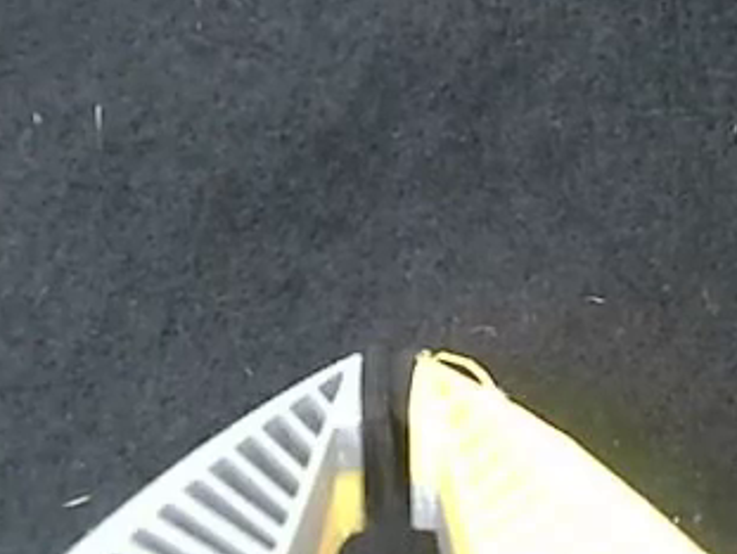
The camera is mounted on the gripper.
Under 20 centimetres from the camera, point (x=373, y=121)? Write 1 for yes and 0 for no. 1
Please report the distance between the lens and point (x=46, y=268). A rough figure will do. It's 15 centimetres away.
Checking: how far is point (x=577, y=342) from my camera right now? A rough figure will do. 15 centimetres or so.
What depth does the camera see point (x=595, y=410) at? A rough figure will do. 15 centimetres.
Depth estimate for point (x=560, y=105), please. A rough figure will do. It's roughly 16 centimetres from the lens.
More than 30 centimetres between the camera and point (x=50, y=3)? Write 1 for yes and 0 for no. 0
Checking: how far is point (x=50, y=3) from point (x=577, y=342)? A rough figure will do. Around 9 centimetres.
